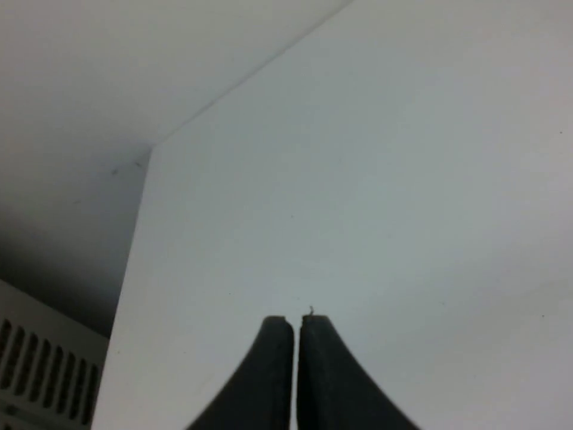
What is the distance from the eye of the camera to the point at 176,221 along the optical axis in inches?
18.83

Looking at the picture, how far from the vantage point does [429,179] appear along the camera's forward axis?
32.3cm

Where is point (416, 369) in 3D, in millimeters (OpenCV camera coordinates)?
(61, 73, 255)

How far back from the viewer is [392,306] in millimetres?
285

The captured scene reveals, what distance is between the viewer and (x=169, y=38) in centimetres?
53.9

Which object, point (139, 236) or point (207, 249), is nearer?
point (207, 249)

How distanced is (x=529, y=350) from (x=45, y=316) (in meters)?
0.545

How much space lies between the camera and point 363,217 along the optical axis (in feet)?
1.106

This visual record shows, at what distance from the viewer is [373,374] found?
0.267 metres

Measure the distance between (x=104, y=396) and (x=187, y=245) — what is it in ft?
0.422

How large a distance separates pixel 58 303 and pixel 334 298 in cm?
60.7

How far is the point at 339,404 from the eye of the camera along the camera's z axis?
79 mm

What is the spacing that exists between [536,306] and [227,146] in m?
0.329

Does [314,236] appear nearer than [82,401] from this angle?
Yes

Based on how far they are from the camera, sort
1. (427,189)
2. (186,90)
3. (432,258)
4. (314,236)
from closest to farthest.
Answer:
1. (432,258)
2. (427,189)
3. (314,236)
4. (186,90)

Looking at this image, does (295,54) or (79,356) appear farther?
(79,356)

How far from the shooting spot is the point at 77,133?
60.0 cm

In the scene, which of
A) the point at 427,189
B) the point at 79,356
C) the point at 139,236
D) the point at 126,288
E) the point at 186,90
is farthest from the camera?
the point at 79,356

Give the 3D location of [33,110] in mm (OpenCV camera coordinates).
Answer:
(-269, -111, 576)

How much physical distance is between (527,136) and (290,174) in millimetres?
173

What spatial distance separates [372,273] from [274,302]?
0.070 metres

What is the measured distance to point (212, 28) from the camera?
537 mm

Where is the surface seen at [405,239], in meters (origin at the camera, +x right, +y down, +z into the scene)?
(0.068, 0.014, 0.307)
